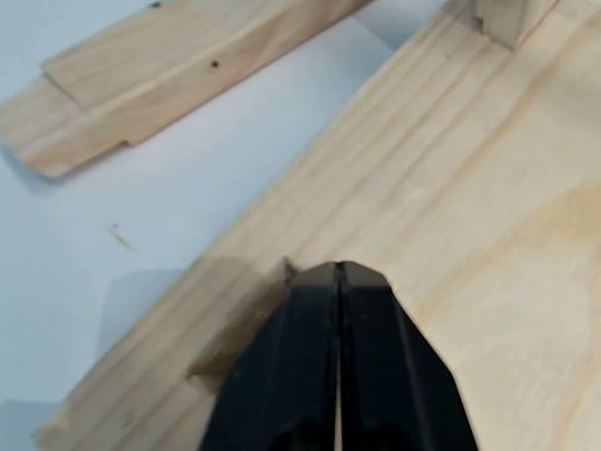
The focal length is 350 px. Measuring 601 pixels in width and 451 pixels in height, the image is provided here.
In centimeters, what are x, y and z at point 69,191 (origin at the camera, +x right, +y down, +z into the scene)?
(-8.5, -1.2, 14.1)

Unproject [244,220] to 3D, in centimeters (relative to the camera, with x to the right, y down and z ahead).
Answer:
(-1.8, -0.1, 11.7)

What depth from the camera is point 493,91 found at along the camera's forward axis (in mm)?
133

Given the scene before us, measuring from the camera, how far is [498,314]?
0.316 feet

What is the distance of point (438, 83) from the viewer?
5.39 inches

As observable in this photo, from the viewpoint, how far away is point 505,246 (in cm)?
10.6

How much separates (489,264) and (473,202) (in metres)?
0.022

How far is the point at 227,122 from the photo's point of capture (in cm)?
14.9

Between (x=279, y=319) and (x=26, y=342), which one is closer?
(x=279, y=319)

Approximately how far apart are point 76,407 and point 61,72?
0.122 m

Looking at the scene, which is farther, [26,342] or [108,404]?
[26,342]

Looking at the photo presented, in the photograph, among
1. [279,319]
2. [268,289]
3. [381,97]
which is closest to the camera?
[279,319]

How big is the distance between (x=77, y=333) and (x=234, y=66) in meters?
0.115

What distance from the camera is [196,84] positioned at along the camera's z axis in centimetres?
15.1

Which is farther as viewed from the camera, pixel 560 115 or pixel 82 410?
pixel 560 115

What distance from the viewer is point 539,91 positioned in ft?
0.430

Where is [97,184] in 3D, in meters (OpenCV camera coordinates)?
(-0.075, -0.015, 0.142)

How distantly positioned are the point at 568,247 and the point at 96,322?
0.151 metres

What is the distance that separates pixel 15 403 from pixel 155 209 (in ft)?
0.237

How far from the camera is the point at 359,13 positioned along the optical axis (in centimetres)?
17.4

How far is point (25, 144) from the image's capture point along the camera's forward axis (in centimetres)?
13.8

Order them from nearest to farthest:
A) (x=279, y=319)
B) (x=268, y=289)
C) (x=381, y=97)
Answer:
(x=279, y=319), (x=268, y=289), (x=381, y=97)

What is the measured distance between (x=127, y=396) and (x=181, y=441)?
1.8 centimetres
